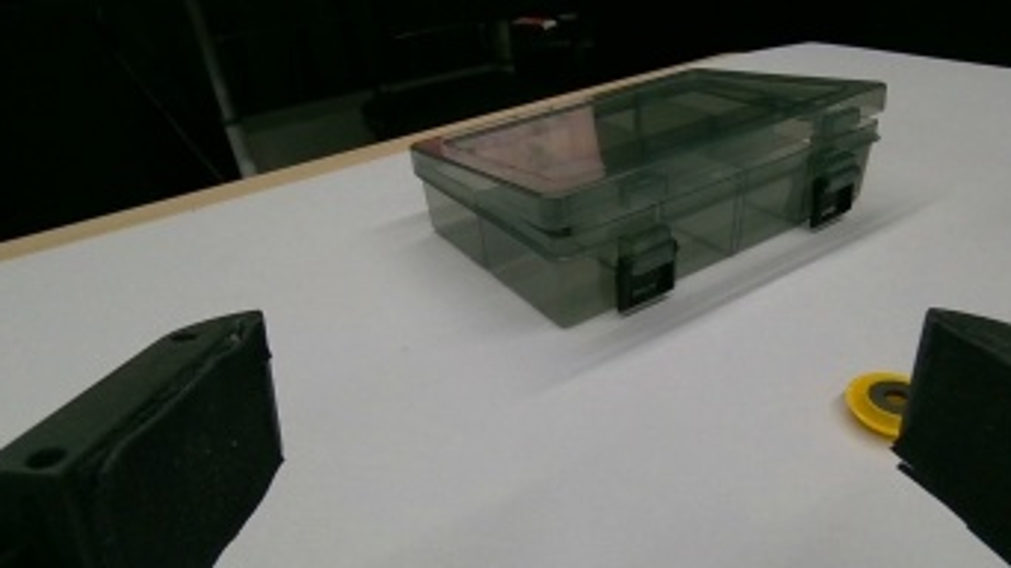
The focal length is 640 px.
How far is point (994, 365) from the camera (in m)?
0.064
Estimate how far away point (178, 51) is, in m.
1.561
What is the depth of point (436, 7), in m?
1.213
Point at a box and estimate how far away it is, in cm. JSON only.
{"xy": [598, 193], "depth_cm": 23.6}
